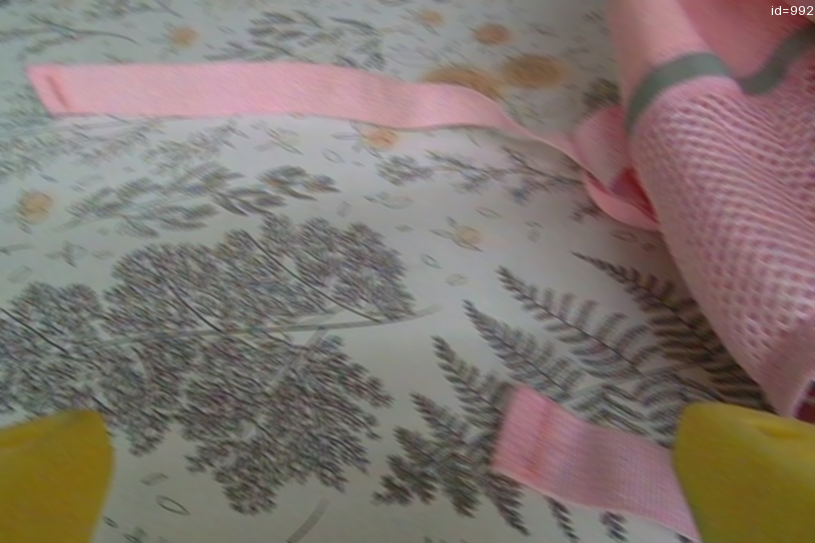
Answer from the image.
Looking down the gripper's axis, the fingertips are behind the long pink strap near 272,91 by 0.188 m.
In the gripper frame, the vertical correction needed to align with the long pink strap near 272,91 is 0.014 m up.
